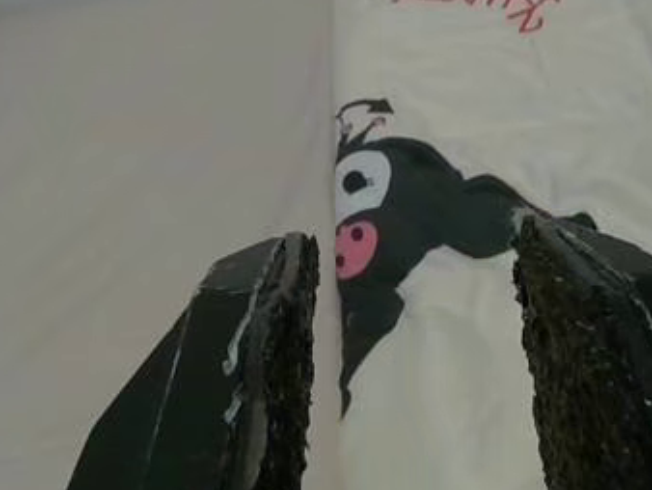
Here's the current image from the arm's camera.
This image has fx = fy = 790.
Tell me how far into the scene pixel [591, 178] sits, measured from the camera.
48.1 centimetres
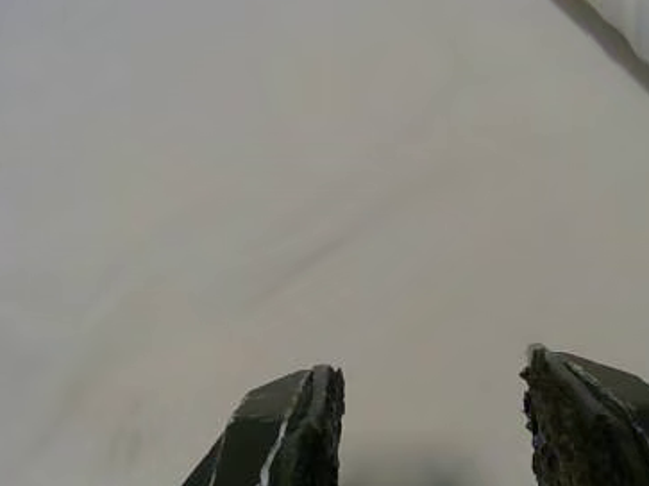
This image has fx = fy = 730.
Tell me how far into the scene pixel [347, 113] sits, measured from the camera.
30.7 centimetres
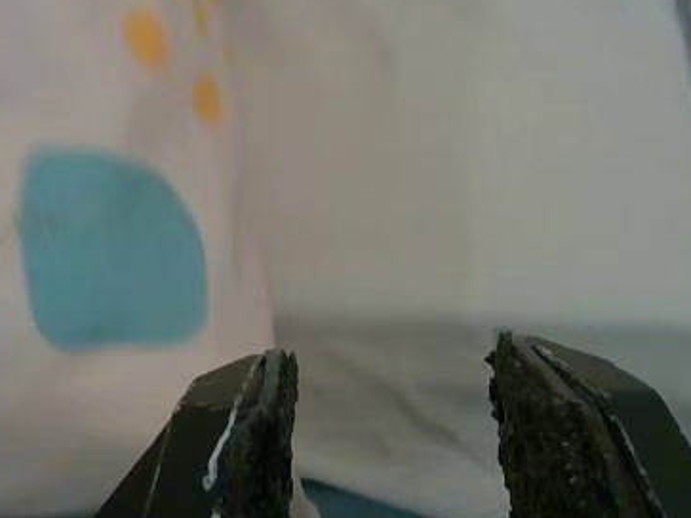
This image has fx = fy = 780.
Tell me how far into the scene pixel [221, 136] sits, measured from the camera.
24.1 centimetres
